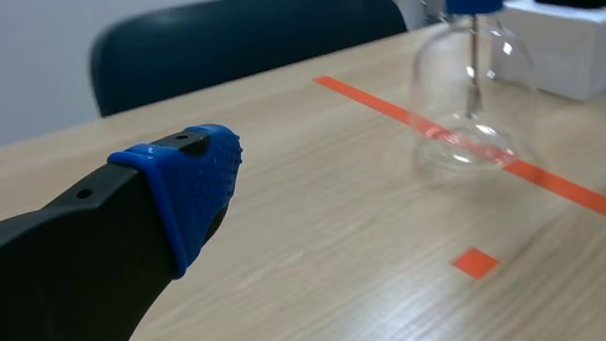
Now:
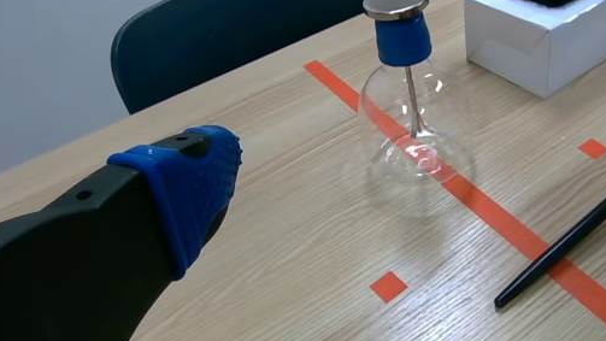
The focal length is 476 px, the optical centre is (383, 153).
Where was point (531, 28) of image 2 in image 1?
[577, 24]
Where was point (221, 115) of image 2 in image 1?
[221, 116]
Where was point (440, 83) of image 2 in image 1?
[508, 45]
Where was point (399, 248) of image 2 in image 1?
[475, 226]
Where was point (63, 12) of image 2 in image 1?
[6, 68]
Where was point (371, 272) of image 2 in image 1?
[448, 250]
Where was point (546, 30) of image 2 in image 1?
[594, 24]
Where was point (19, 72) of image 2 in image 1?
out of view
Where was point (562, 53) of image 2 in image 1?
[604, 52]
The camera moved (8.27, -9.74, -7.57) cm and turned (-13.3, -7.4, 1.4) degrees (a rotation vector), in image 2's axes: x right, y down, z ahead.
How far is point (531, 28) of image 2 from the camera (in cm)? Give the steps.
Same point in image 1: (577, 24)
Lens distortion: small
With the camera's turn undone = (577, 24) rotated by (13.3, 7.4, -1.4) degrees = (673, -126)
Disparity in y = -126 − 28 = -154 px
Pixels from centre = -126 − 153 = -279 px
Depth = (focal length × move down − pixels from centre × move ahead) ÷ disparity = (476 × (-9.74) − (-279) × (-7.57)) ÷ (-154) = (-4636.24 − 2112.03) ÷ (-154) = -6748.27 ÷ (-154) = 43.8 cm
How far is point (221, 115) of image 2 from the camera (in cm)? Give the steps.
Same point in image 1: (221, 116)
Lens distortion: small
With the camera's turn undone = (221, 116) rotated by (13.3, 7.4, -1.4) degrees = (279, 7)
Disparity in y = 7 − 115 = -108 px
Pixels from centre = 7 − 153 = -146 px
Depth = (focal length × move down − pixels from centre × move ahead) ÷ disparity = (476 × (-9.74) − (-146) × (-7.57)) ÷ (-108) = (-4636.24 − 1105.22) ÷ (-108) = -5741.46 ÷ (-108) = 53.2 cm
